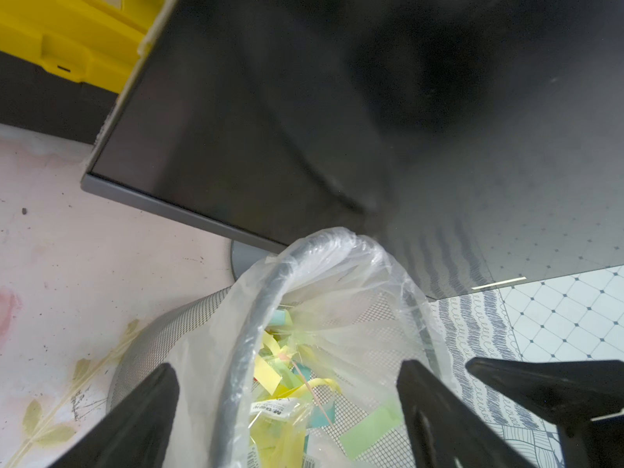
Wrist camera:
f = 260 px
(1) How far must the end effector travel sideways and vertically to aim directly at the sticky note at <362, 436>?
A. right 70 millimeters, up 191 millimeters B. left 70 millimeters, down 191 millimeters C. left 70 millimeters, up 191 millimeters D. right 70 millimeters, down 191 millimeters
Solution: D
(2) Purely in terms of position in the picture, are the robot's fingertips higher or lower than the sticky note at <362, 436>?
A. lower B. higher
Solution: B
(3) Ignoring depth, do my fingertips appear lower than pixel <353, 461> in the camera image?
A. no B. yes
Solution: A
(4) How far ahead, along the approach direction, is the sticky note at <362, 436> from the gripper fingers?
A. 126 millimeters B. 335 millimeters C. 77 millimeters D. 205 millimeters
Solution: C
